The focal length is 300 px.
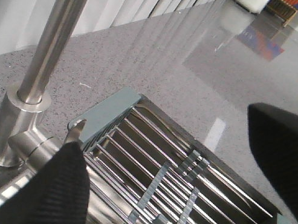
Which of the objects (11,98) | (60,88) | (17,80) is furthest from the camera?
(60,88)

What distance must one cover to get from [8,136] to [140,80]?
1.176 feet

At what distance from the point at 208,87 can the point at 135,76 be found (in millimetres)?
211

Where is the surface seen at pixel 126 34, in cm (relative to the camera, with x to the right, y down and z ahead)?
(-5.5, -18.9, 72.0)

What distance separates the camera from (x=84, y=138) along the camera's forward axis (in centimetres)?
42.1

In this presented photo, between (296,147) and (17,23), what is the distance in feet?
1.29

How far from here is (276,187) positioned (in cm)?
9.7

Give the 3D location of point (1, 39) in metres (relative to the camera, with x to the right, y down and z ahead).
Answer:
(-0.201, -0.099, 0.399)

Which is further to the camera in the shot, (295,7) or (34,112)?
(295,7)

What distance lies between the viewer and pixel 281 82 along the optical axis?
1025 millimetres

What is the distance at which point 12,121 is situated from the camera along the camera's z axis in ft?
0.95

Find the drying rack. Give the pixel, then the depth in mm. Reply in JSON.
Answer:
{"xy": [160, 181], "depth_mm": 460}

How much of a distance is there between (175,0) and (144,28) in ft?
0.68

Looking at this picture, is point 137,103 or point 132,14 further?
point 132,14

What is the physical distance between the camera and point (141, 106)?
19.17 inches

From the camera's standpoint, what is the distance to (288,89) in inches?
39.56

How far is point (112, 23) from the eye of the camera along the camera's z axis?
0.68m

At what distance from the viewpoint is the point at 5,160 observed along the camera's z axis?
0.32 m
